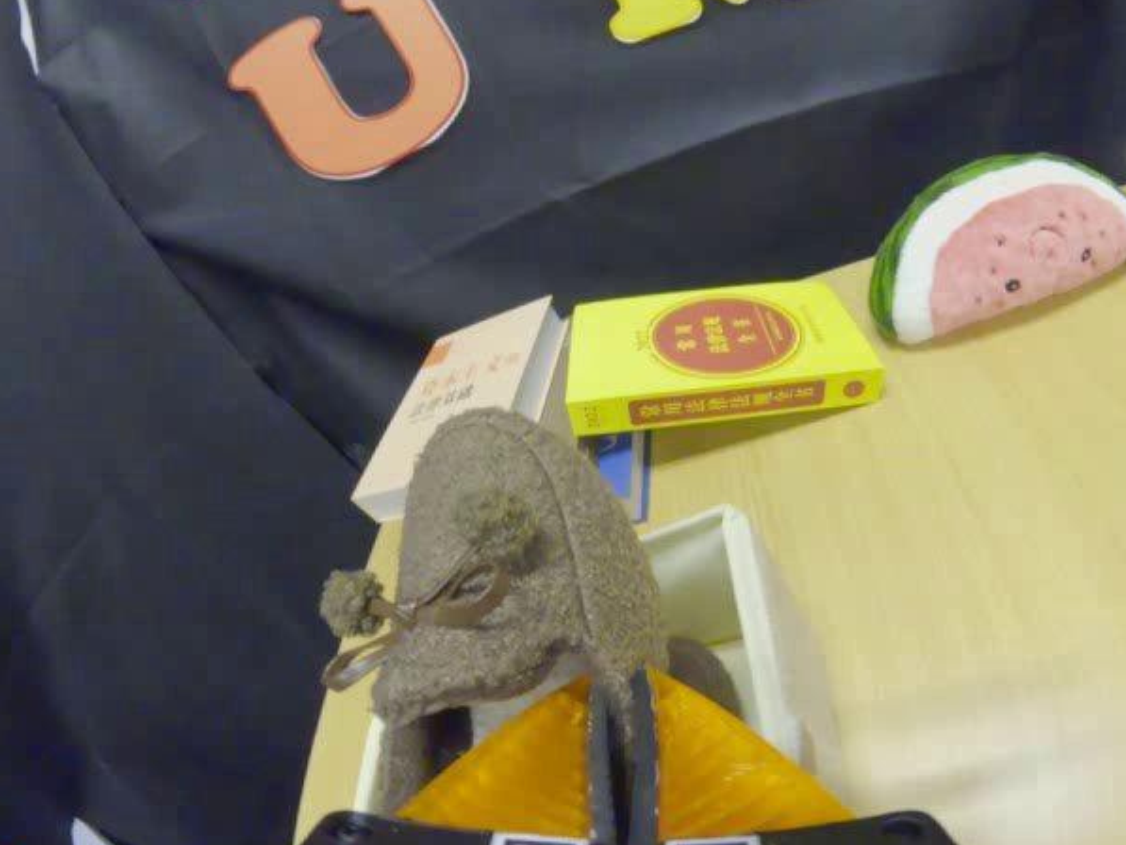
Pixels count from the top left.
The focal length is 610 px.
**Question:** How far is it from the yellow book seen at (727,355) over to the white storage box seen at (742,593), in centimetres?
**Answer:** My estimate is 31.4cm.

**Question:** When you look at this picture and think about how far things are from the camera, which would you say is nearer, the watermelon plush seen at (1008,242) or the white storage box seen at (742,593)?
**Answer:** The white storage box, by the look of it.

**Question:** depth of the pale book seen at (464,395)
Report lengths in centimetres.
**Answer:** Roughly 58.3cm from the viewpoint.

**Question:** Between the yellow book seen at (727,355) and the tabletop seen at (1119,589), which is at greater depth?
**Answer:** The yellow book, it's more distant.

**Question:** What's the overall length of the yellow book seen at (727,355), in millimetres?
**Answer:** I make the yellow book seen at (727,355) about 271mm.

